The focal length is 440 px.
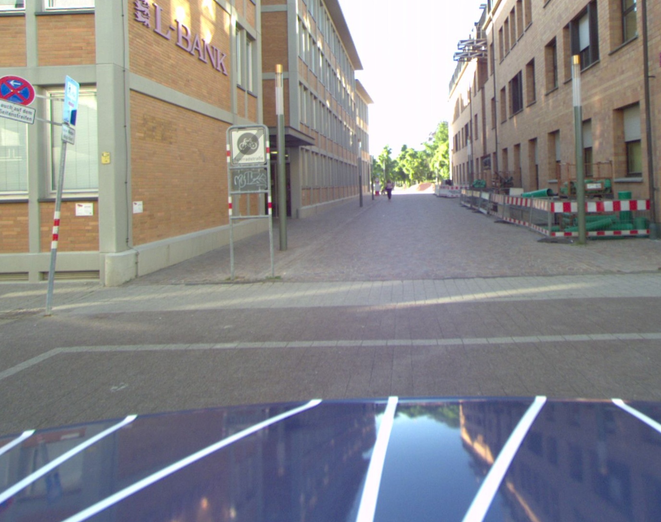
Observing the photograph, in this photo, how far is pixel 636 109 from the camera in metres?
10.1

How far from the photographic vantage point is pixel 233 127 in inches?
500

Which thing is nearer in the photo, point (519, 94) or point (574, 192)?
point (574, 192)

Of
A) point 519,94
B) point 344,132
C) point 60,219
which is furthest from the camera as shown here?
point 344,132

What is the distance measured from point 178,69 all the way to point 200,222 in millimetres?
3628

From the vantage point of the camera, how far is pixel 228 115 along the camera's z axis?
1258 cm

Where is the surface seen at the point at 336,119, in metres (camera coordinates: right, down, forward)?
(0.55, -10.41, 31.04)

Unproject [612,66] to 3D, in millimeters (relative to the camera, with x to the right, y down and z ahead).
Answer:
(8201, -5533, 10836)

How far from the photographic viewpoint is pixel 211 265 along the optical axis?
10.2m

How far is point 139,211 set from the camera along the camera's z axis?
8828 mm

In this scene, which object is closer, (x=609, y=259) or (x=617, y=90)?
(x=609, y=259)

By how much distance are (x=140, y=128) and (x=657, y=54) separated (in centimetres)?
1159

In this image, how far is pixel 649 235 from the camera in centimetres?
960

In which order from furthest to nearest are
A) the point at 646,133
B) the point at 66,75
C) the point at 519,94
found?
the point at 519,94, the point at 646,133, the point at 66,75

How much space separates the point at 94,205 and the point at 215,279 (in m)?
2.35

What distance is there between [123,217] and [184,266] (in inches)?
84.5

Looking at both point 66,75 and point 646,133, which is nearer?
point 66,75

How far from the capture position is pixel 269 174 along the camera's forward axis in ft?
81.8

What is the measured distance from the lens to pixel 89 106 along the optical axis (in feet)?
25.9

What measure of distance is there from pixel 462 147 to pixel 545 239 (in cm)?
3663

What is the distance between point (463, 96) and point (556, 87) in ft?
89.1

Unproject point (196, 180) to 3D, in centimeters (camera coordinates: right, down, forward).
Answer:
(-314, -200, 1092)

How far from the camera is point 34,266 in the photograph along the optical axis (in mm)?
8339
